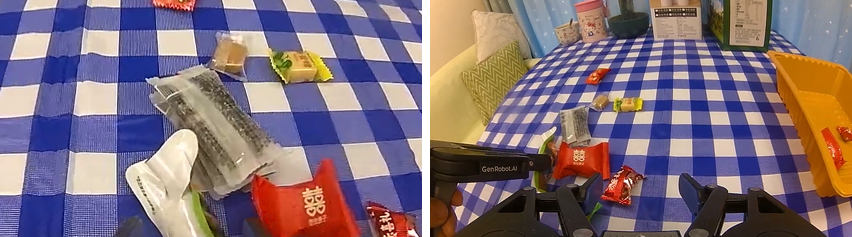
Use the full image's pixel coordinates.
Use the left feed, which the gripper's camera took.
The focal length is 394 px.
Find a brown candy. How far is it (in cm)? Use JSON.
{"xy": [231, 56], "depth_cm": 26.4}
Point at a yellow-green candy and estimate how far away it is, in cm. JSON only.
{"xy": [300, 66], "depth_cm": 26.4}
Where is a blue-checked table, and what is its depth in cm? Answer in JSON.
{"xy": [21, 113], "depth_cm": 22.7}
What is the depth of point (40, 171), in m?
0.20
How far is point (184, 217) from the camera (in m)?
0.17
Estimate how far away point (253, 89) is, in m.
0.26
